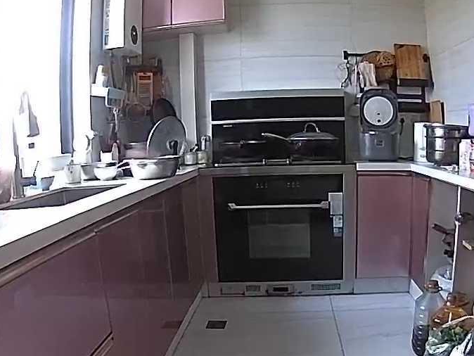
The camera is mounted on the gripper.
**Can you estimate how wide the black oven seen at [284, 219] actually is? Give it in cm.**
82.0 cm

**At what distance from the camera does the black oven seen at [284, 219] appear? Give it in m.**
2.552 m

